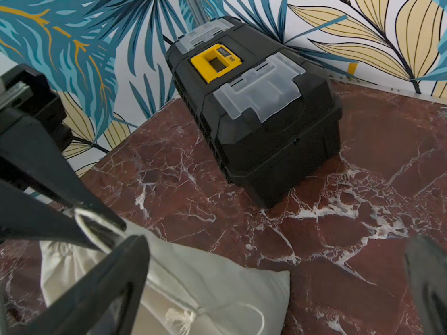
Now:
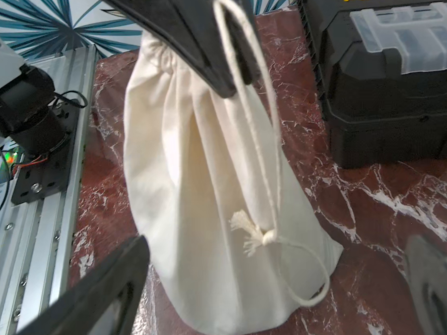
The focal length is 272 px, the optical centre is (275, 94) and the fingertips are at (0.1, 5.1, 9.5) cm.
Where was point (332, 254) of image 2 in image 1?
[282, 286]
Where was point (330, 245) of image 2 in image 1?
[278, 280]
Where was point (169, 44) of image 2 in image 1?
[59, 241]
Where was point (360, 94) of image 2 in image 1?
[243, 151]
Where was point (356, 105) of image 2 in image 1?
[246, 159]
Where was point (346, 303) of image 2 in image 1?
[308, 318]
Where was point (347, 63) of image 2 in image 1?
[222, 135]
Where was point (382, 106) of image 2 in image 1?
[263, 150]
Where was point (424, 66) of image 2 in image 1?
[274, 109]
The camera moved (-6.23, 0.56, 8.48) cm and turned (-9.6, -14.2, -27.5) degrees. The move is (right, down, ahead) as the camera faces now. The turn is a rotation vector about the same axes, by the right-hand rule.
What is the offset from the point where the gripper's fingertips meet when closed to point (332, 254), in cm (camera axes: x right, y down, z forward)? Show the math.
In image 1: (282, 286)
Lens distortion: small, but non-square pixels can throw off triangulation
Depth by eye: about 30.8 cm
Right of the camera: about 6.5 cm
Down from the camera: about 16.9 cm
Offset = (right, down, depth) - fingertips = (6.5, 16.9, 30.8) - (0.1, 5.1, 9.5) = (6.4, 11.8, 21.3) cm
Between the fingers? no
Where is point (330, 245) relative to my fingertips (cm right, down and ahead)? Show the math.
In image 1: (278, 280)
Lens distortion: small, but non-square pixels can throw off triangulation
Depth by eye: about 30.8 cm
Right of the camera: about 6.3 cm
Down from the camera: about 16.0 cm
Offset = (right, down, depth) - fingertips = (6.3, 16.0, 30.8) - (0.1, 5.1, 9.5) = (6.2, 10.9, 21.3) cm
Between the fingers? no
